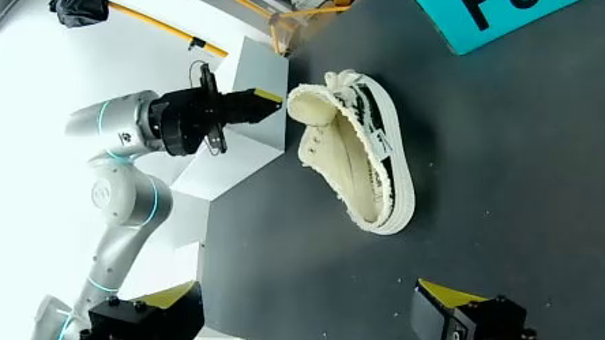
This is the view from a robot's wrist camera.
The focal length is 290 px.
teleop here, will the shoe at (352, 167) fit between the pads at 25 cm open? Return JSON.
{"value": true}
